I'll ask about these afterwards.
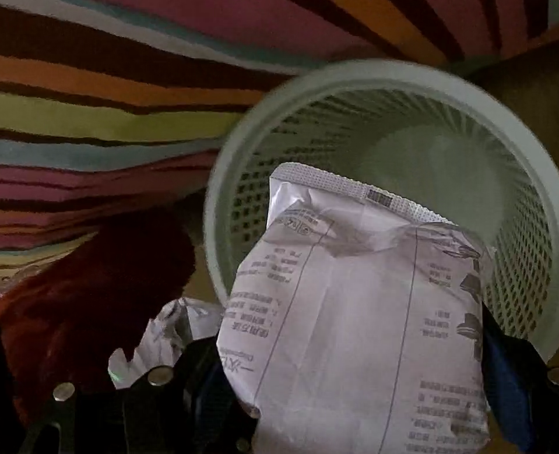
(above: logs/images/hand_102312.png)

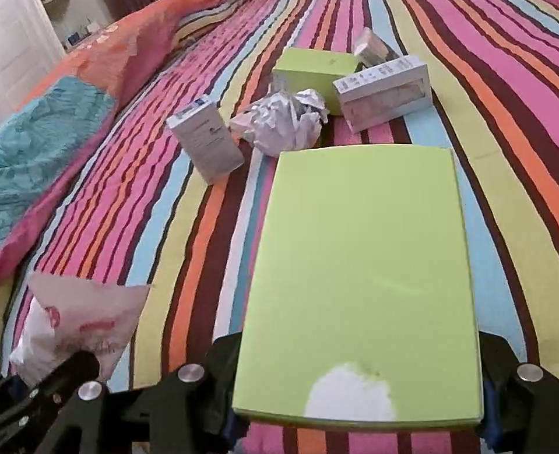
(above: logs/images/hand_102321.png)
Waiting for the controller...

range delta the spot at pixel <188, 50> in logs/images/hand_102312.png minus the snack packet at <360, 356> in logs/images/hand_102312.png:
4.8 centimetres
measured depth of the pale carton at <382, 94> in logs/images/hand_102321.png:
28.8 centimetres
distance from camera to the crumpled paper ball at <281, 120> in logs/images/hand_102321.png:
29.4 centimetres
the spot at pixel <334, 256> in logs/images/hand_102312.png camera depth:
9.9 centimetres
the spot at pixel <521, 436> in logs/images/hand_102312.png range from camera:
5.6 centimetres
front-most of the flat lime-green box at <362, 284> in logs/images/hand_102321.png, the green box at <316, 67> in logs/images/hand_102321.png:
the flat lime-green box
